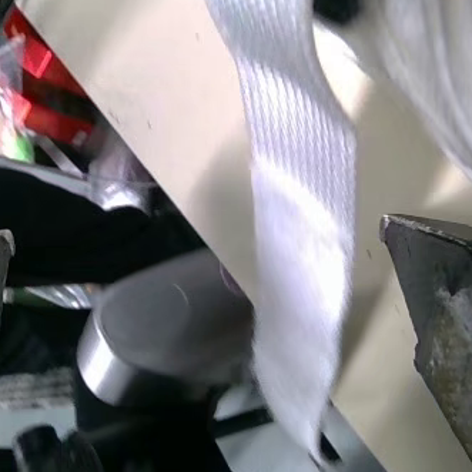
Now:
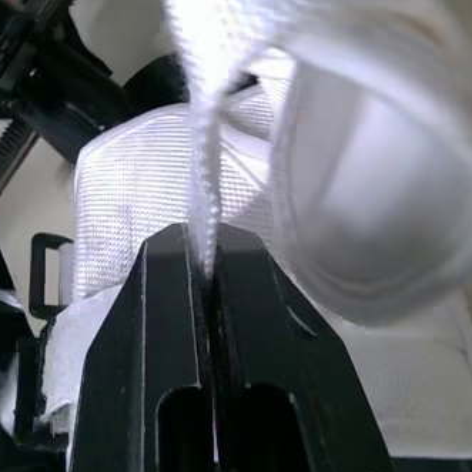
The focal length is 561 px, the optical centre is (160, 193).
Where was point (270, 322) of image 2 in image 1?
on the gripper
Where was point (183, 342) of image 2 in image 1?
on the gripper
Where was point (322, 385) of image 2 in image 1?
on the gripper
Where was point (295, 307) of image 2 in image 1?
on the gripper
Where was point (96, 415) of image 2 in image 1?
on the gripper
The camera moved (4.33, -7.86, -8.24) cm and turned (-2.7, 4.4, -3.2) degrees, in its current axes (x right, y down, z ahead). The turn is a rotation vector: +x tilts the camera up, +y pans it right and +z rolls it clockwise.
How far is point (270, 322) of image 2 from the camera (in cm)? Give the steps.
In image 1: it moves with the camera, so can't triangulate
Estimated depth: about 6.8 cm
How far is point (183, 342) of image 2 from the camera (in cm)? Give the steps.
In image 1: it moves with the camera, so can't triangulate
Estimated depth: about 6.5 cm
